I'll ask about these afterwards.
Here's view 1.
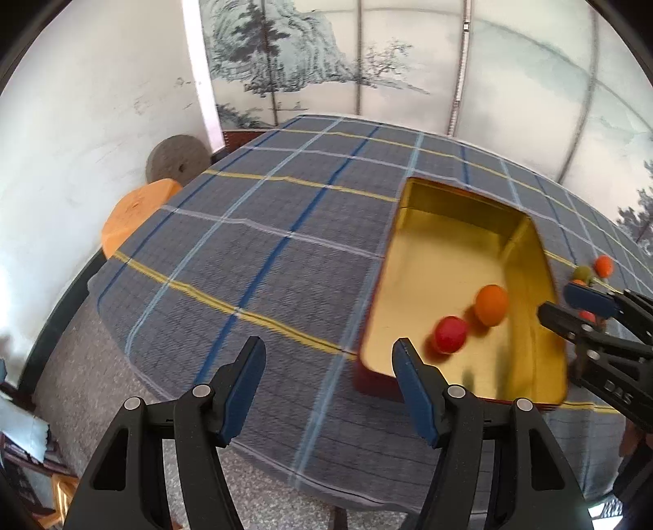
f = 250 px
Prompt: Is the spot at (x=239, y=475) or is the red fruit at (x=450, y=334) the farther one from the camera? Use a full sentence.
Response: Measured from the camera, the farther of the spot at (x=239, y=475) and the red fruit at (x=450, y=334) is the spot at (x=239, y=475).

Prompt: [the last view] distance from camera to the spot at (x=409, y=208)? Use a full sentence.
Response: From the lens, the spot at (x=409, y=208) is about 30 centimeters away.

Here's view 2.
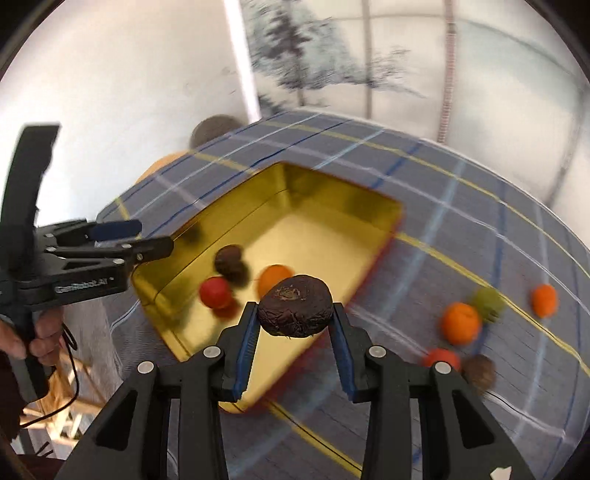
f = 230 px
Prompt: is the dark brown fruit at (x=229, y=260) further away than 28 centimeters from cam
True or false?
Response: False

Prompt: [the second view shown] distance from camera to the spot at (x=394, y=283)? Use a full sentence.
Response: The camera sees the spot at (x=394, y=283) at a depth of 21 centimeters.

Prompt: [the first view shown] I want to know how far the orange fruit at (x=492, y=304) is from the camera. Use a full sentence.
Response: The orange fruit at (x=492, y=304) appears at a camera distance of 18 centimeters.

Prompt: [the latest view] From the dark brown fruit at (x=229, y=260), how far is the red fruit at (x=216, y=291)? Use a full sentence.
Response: The distance of the dark brown fruit at (x=229, y=260) from the red fruit at (x=216, y=291) is about 3 centimeters.

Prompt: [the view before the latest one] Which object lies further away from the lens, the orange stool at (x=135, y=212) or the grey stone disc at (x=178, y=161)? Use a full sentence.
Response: Of the orange stool at (x=135, y=212) and the grey stone disc at (x=178, y=161), the more remote from the camera is the grey stone disc.

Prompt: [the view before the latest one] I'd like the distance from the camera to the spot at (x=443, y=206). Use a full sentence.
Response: The spot at (x=443, y=206) has a depth from the camera of 28 centimeters.

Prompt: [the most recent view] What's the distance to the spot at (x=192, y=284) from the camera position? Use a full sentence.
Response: Along the camera's viewing axis, the spot at (x=192, y=284) is 23 centimeters out.

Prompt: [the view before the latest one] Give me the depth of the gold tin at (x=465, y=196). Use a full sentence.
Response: From where the picture was taken, the gold tin at (x=465, y=196) is about 26 centimeters away.

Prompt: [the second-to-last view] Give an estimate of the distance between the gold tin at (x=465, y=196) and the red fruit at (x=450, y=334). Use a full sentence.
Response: The Euclidean distance from the gold tin at (x=465, y=196) to the red fruit at (x=450, y=334) measures 18 centimeters.

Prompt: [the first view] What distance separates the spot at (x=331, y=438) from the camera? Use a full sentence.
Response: The spot at (x=331, y=438) is at a depth of 15 centimeters.

